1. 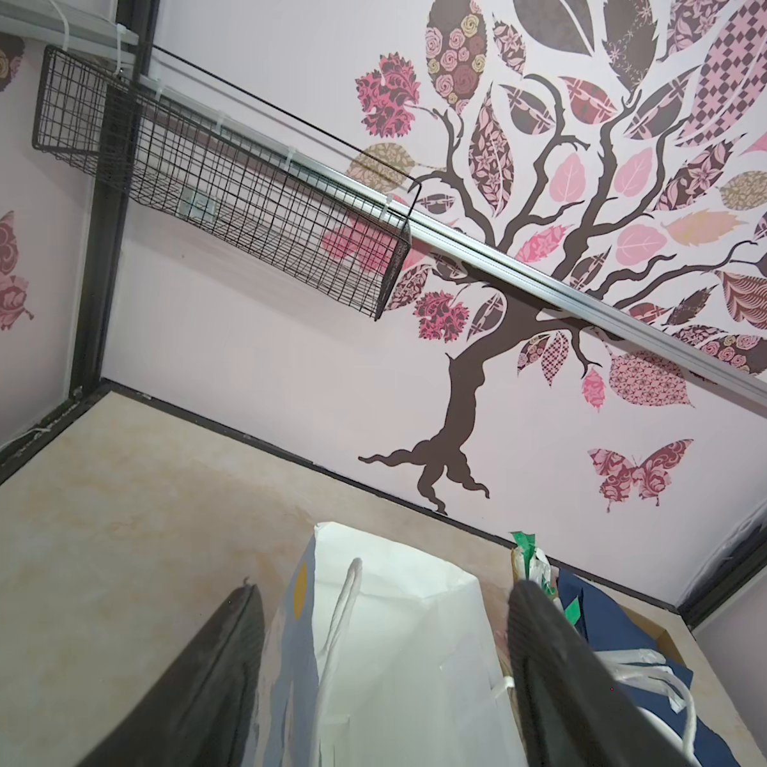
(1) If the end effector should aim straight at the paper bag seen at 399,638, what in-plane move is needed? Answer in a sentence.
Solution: It needs 1.5cm to the right and 22.9cm down.
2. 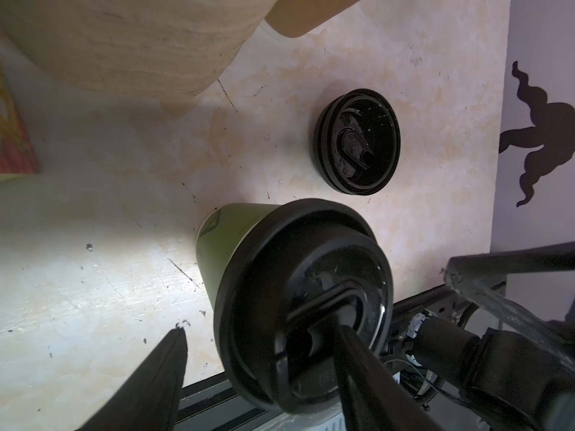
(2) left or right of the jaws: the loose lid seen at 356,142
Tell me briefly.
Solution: From what I can see, right.
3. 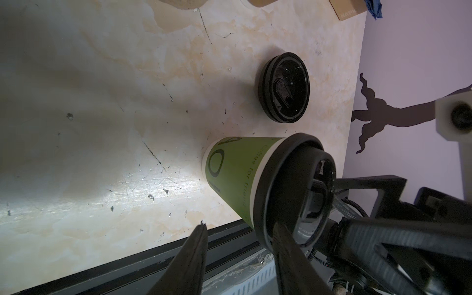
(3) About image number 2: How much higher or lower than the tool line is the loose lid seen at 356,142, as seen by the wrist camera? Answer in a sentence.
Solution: Go 3.3cm up.
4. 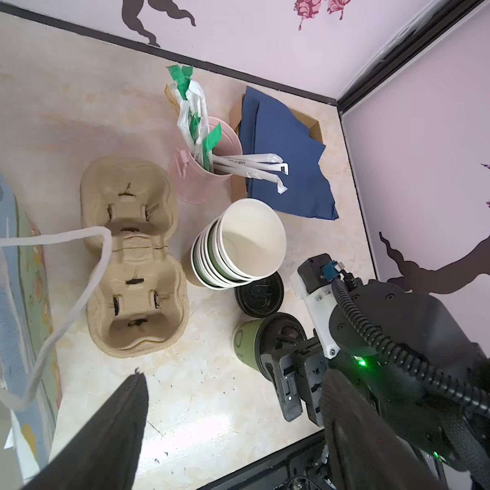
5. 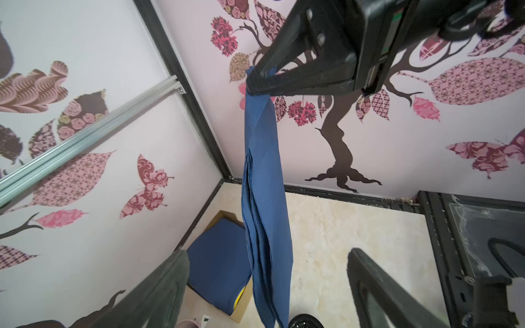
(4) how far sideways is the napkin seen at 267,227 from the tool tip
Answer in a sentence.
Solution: That's 0.2cm to the right.
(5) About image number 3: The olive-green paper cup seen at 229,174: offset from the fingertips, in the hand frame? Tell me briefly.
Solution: About 0.7cm to the left, 0.1cm up and 5.3cm forward.
